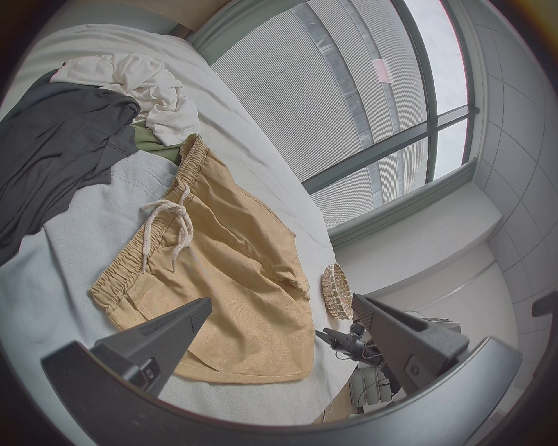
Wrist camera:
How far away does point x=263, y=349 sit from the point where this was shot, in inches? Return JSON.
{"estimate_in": 9.1}
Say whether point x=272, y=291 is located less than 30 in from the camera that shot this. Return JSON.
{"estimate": true}
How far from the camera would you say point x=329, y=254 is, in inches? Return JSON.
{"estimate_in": 43.1}
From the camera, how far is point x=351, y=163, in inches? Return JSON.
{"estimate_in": 51.5}
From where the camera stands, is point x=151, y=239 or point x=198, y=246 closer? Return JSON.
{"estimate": "point x=151, y=239"}
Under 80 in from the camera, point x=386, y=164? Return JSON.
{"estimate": true}
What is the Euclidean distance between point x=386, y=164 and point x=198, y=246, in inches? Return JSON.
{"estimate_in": 69.8}
